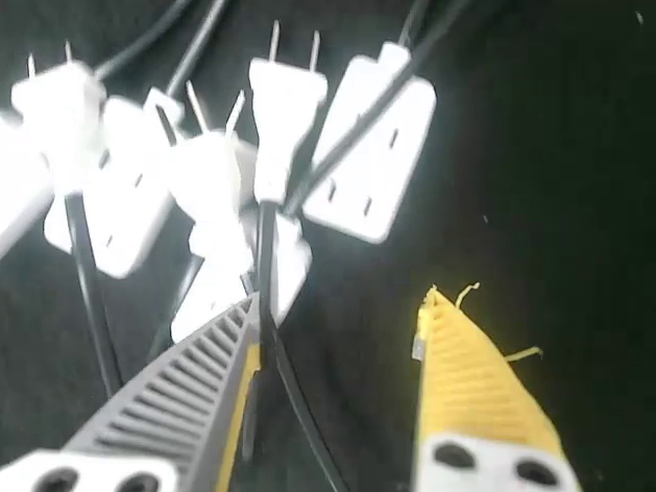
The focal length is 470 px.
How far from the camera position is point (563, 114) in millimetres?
158

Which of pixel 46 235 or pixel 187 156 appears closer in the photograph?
pixel 187 156

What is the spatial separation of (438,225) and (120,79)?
11.9 centimetres

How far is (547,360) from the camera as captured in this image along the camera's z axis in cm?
17.7

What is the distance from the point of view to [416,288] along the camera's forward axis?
0.171 metres

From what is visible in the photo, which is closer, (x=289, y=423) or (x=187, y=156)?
(x=187, y=156)

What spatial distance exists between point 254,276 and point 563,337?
0.373 ft

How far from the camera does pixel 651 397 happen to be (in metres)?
0.179

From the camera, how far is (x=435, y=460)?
76 millimetres

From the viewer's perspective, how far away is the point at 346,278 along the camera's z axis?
0.171 metres

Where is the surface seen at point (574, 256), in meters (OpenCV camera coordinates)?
(0.085, 0.004, 0.168)

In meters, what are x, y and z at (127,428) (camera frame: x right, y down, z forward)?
(-0.035, 0.032, 0.082)

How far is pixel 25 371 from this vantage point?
18.2 cm

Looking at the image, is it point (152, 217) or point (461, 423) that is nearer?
point (461, 423)

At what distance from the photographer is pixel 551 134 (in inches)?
6.28

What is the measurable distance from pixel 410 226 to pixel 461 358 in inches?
2.78

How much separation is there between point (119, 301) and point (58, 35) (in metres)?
0.094

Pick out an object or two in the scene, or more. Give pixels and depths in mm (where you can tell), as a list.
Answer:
- socket (374,153): 140 mm
- black cable (280,361)
